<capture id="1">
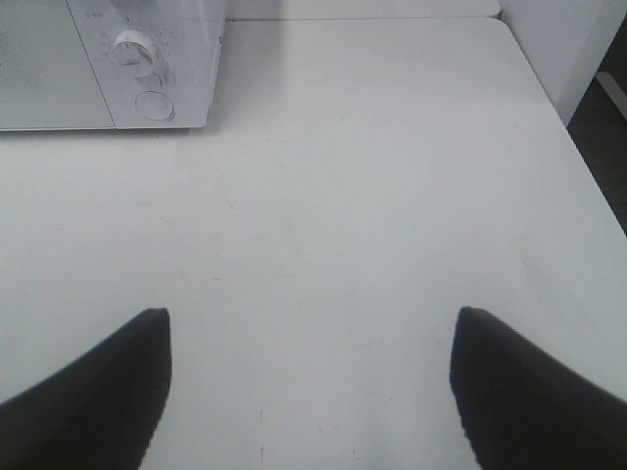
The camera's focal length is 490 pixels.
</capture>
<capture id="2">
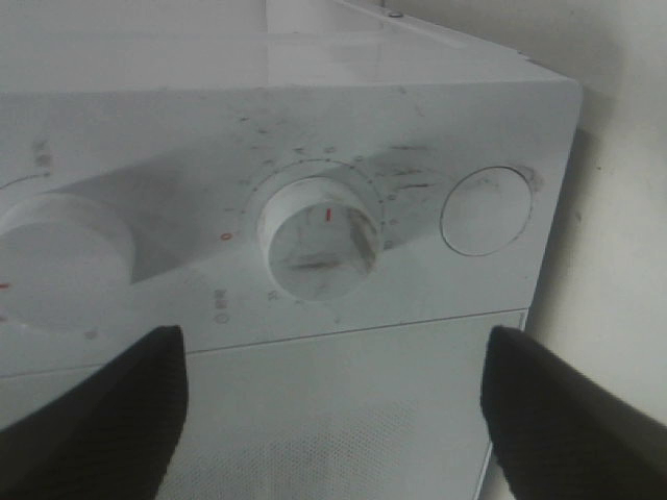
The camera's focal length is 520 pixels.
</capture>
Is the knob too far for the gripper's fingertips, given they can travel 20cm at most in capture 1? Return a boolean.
True
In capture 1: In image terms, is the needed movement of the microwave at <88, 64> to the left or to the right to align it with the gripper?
right
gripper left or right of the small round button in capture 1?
right
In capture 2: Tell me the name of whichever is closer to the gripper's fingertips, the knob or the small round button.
knob
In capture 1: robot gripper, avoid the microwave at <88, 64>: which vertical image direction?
down
